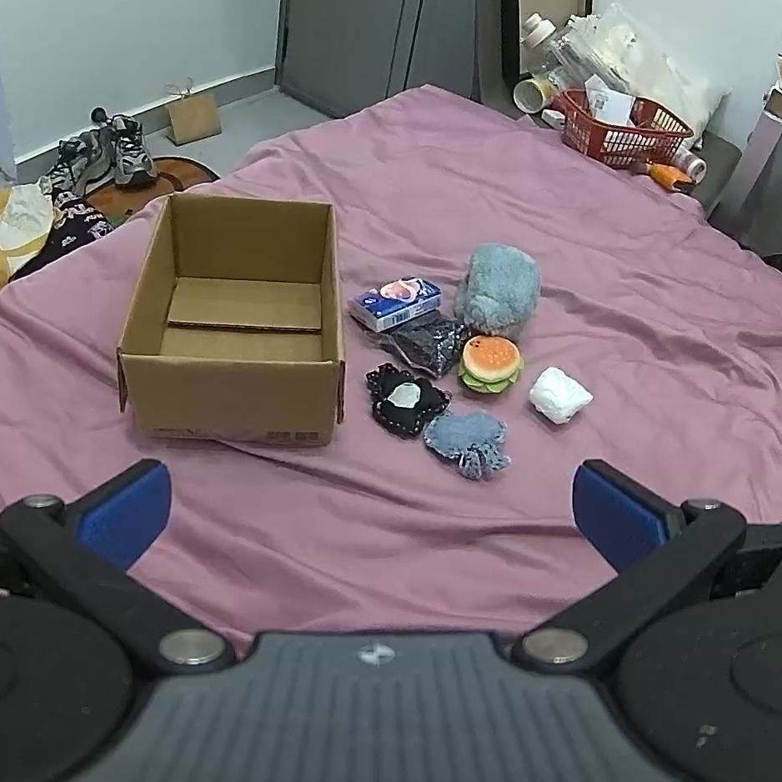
Query: If someone slid the red basket at (x=656, y=131) over to the cardboard box at (x=267, y=323), would it travel up or down in the frame?
Result: down
Query: For a robot that picked up the red basket at (x=656, y=131), which way would it carry it to reach the cardboard box at (x=267, y=323), left or right in the frame?
Result: left
Query: Which side of the cardboard box at (x=267, y=323) is the fluffy light-blue plush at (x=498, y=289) on in the image, left or right?
Result: right
Query: which way does the red basket at (x=656, y=131) move in the image to get to the fluffy light-blue plush, up or down?
Result: down
